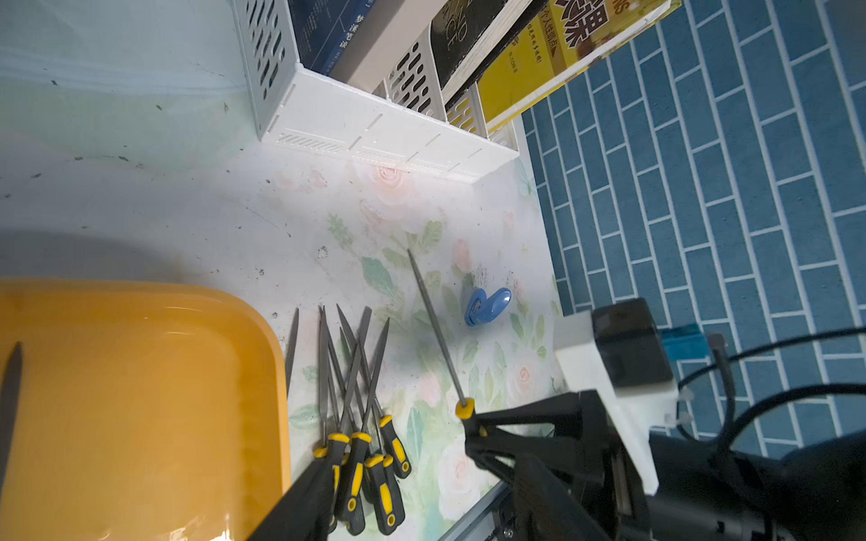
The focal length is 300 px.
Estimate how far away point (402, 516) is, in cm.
28.9
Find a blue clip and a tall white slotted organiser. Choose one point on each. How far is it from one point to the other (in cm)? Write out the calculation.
Blue clip: at (482, 310), depth ≈ 42.0 cm
Tall white slotted organiser: at (311, 113), depth ≈ 25.9 cm
Gap in the image plane ≈ 24.5 cm
Depth gap = 42.0 - 25.9 = 16.1 cm
Straight-line distance = sqrt(gap in the image plane^2 + depth gap^2) = sqrt(24.5^2 + 16.1^2) = 29.3 cm
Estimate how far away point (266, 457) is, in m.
0.20
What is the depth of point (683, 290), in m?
0.58
